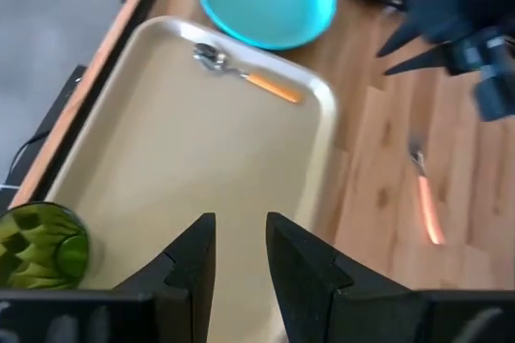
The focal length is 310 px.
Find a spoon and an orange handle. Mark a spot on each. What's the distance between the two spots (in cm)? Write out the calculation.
Spoon: at (213, 58), depth ≈ 49.7 cm
Orange handle: at (292, 95), depth ≈ 51.7 cm
Offset in the image plane ≈ 14.3 cm
Depth offset = 51.7 - 49.7 = 2.0 cm
Straight-line distance = sqrt(offset in the image plane^2 + depth offset^2) = sqrt(14.3^2 + 2.0^2) = 14.4 cm
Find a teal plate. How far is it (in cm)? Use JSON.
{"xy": [273, 24], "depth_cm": 55.7}
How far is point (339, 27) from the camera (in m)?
0.592
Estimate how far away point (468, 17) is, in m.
0.225
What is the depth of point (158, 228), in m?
0.431
